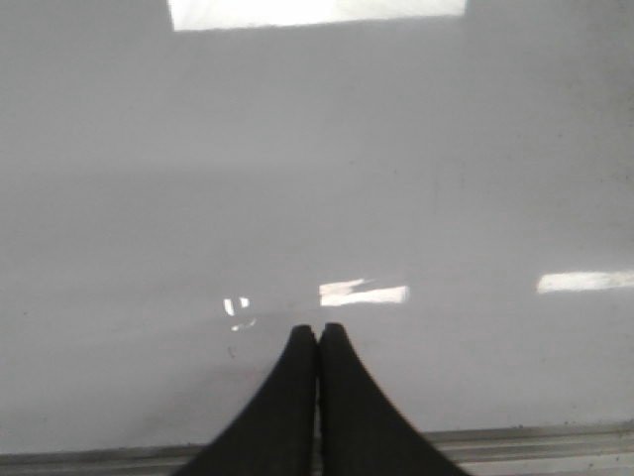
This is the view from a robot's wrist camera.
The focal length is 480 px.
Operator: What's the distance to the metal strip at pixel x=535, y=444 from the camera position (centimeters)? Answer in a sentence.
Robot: The metal strip at pixel x=535, y=444 sits 14.8 centimeters from the camera.
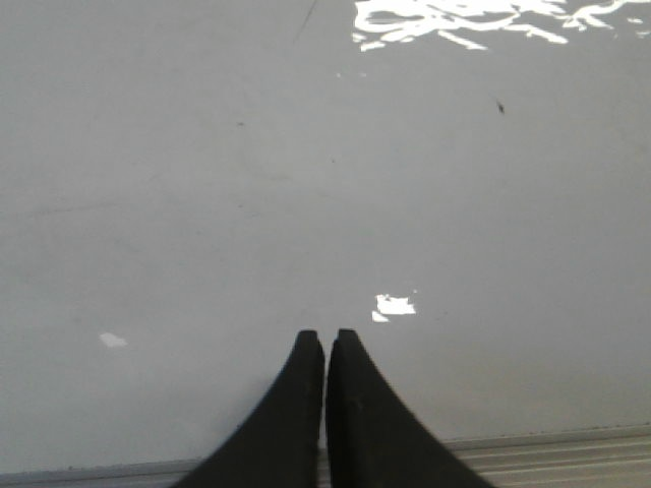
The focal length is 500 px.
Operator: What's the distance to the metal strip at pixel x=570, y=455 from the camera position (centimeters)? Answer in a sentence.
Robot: The metal strip at pixel x=570, y=455 sits 14.2 centimeters from the camera.
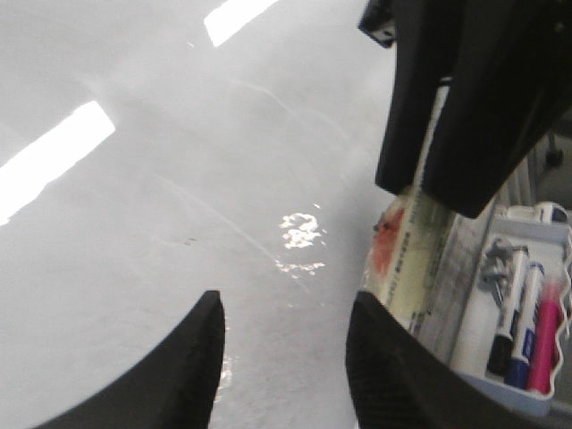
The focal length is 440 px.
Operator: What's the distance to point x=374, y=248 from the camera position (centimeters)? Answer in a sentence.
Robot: Point x=374, y=248 sits 15.8 centimeters from the camera.
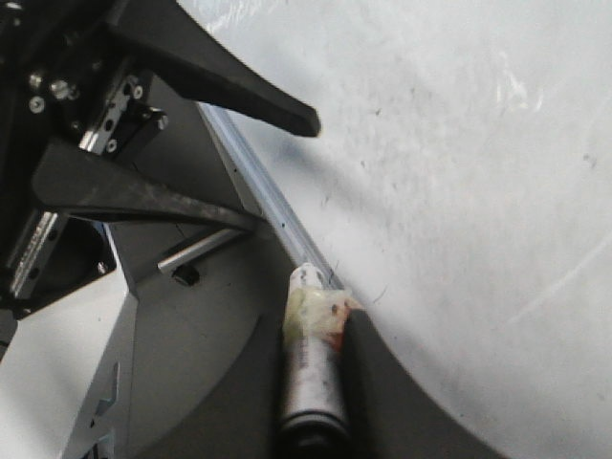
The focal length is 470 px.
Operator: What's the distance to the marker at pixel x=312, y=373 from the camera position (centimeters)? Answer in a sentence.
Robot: The marker at pixel x=312, y=373 sits 8.9 centimeters from the camera.
